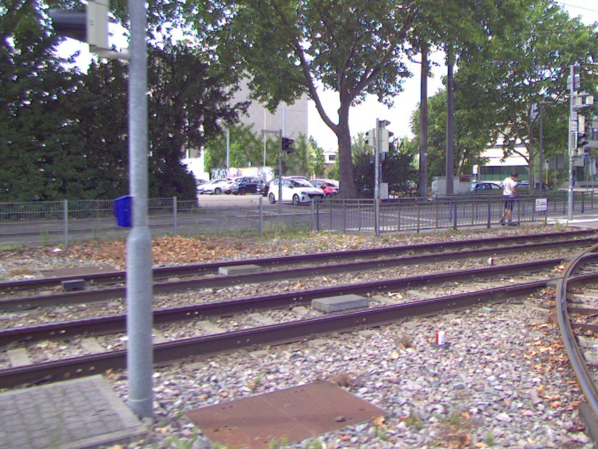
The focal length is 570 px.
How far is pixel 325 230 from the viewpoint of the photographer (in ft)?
49.8

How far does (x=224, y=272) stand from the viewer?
30.7 feet

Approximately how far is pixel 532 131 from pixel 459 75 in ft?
26.5

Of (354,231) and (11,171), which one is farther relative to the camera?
(11,171)

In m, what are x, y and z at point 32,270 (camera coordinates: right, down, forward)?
(-4.72, 0.77, 10.78)

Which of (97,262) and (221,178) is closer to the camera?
(97,262)

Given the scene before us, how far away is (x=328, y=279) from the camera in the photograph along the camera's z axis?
827 cm

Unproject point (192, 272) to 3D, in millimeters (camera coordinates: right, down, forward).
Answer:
(-1851, 801, 10376)

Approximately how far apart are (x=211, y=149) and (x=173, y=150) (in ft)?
146

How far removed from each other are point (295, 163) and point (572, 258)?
64922mm

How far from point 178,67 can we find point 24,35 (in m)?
5.54

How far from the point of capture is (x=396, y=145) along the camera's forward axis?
3263 centimetres

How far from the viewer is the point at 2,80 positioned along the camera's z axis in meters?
20.0

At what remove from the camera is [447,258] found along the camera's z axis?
35.9ft

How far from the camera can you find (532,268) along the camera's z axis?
32.4 feet

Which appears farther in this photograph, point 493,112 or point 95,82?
point 493,112

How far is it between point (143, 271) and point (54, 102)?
46.2 ft

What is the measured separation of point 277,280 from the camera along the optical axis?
919 centimetres

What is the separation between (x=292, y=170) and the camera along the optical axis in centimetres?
7450

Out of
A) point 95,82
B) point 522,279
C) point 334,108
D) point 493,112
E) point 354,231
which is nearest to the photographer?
point 522,279

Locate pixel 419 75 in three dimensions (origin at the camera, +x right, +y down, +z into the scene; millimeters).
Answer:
(6768, -8031, 31281)

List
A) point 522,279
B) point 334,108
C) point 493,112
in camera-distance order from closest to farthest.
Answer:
point 522,279, point 334,108, point 493,112

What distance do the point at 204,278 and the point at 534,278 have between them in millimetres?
5063
